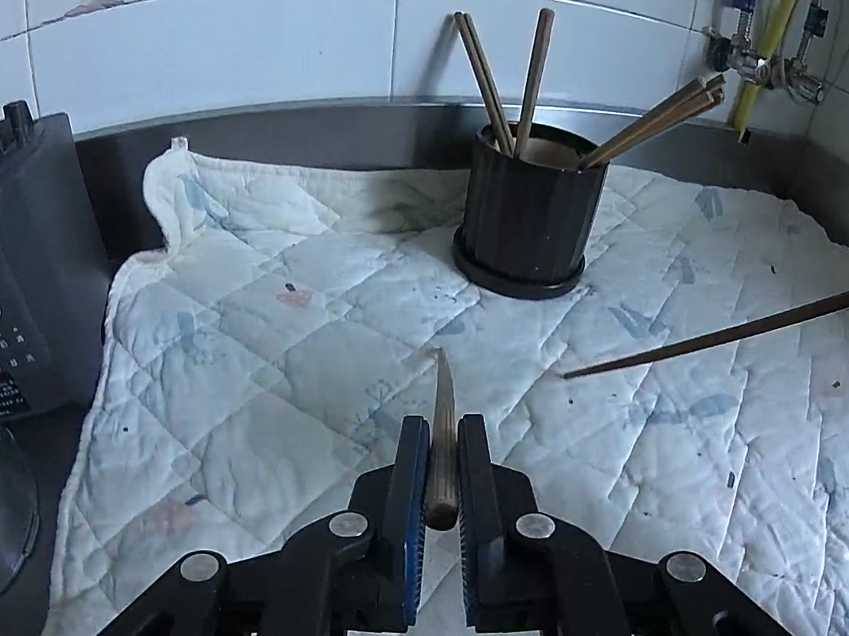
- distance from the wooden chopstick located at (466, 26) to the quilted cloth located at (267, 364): 31.4 cm
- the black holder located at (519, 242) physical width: 9.8 cm
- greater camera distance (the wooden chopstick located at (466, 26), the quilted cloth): the wooden chopstick
